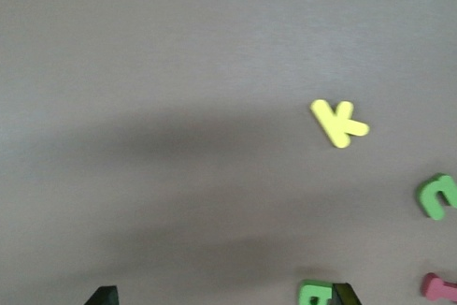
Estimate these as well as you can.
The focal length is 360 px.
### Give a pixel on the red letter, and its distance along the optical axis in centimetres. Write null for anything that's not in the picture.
column 448, row 291, 23.8 centimeters

